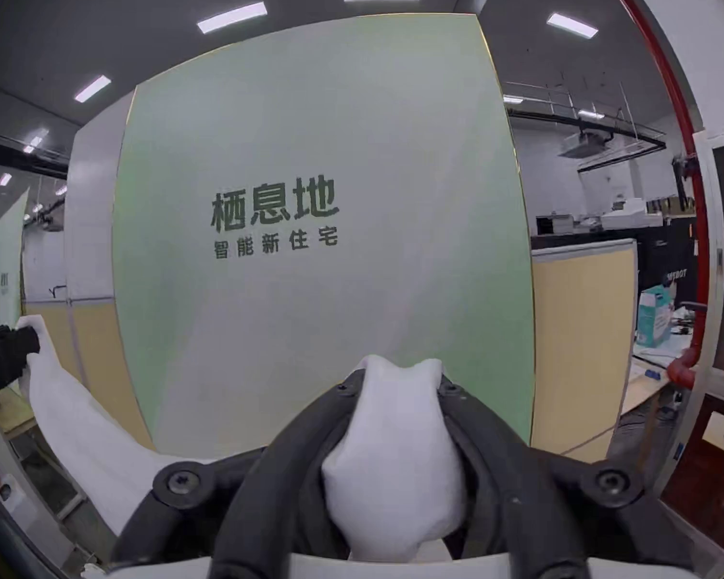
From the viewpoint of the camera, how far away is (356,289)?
22.22 inches

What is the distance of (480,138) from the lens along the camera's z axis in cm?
50.6

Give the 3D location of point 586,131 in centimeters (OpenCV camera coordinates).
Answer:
(483.1, -336.5, 382.6)

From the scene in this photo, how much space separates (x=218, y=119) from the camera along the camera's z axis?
55.2 cm

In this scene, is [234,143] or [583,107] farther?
[583,107]

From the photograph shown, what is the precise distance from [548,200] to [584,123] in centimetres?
196.0

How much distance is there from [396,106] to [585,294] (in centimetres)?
67.7

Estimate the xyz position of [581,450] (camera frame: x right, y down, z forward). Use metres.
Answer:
(0.715, 0.590, 0.623)

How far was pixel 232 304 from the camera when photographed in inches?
23.14

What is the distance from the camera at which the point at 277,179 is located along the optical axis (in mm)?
556

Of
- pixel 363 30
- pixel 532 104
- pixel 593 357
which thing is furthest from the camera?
pixel 532 104

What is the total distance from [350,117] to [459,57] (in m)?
0.33

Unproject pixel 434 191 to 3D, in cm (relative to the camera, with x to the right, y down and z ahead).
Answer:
(15.0, -20.4, 53.1)

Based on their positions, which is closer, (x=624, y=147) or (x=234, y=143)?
(x=234, y=143)

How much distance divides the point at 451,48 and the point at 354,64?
0.26 metres

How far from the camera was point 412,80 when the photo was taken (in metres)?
0.51

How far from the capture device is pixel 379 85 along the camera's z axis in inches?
20.25

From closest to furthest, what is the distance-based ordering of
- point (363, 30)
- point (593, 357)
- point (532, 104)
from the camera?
point (363, 30) < point (593, 357) < point (532, 104)

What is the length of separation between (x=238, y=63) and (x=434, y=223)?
69.8 cm

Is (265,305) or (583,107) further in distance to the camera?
(583,107)

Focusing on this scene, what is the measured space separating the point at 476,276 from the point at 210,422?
2.510ft

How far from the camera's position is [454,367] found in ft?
1.84

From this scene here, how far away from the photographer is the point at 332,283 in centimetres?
56.7
